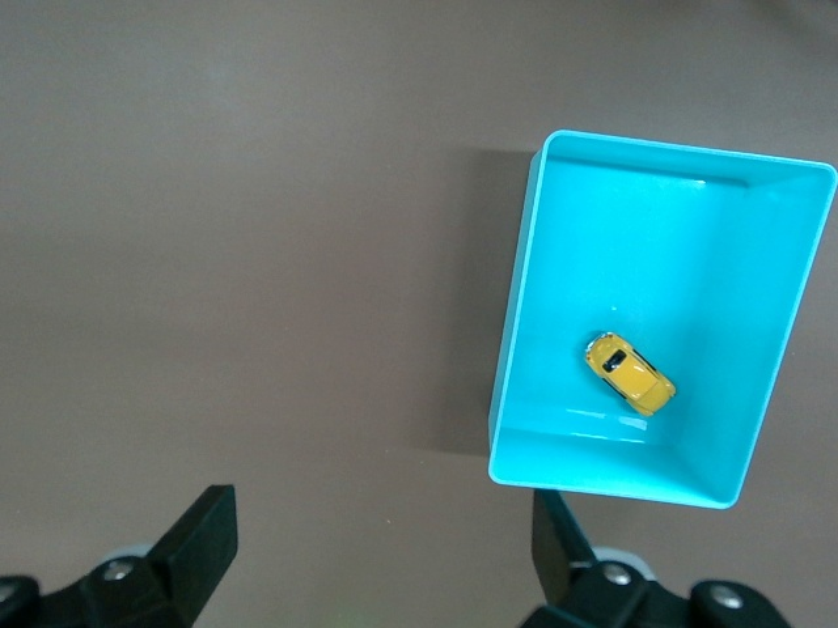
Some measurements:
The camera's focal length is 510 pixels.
Query: In which direction and by how much should the end effector translate sideways to align with the yellow beetle car near (616, 360)?
Result: Right by 21.4 centimetres
Query: What's the remaining forward stroke to the yellow beetle car near (616, 360)?
Result: 35.5 centimetres
